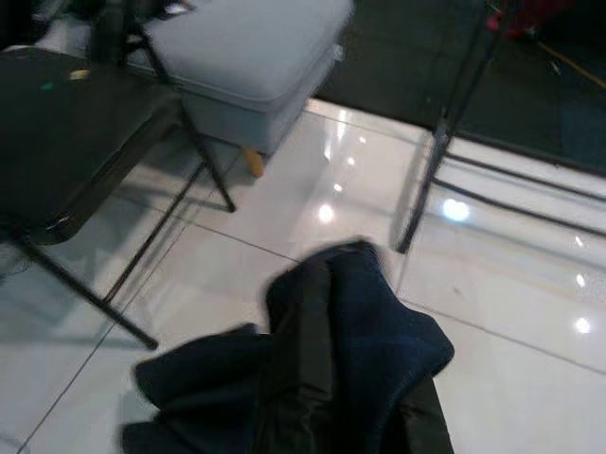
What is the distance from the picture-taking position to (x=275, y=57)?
812mm

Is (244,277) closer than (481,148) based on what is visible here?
Yes

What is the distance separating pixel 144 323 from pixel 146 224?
260 mm

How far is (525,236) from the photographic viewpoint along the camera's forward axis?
993 mm

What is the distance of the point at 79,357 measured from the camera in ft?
2.562

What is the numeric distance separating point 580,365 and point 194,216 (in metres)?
0.950

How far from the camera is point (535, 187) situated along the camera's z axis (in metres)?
1.077

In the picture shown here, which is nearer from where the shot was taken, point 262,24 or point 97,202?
point 97,202

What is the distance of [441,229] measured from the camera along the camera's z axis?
0.994 meters

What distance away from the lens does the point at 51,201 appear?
536 millimetres

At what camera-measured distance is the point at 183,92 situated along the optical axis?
83.7cm

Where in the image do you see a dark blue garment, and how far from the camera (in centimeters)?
(360, 331), 7.9 centimeters

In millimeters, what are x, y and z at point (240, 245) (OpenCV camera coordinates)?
(-157, 47, 943)

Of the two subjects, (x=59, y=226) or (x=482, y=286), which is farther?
(x=482, y=286)

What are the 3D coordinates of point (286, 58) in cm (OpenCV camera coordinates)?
(-3.8, -35.9, 81.7)

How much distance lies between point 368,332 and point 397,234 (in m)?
0.926

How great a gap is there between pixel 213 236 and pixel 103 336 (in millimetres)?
321

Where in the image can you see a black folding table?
(67, 131)

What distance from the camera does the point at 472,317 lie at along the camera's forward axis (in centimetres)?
86.2
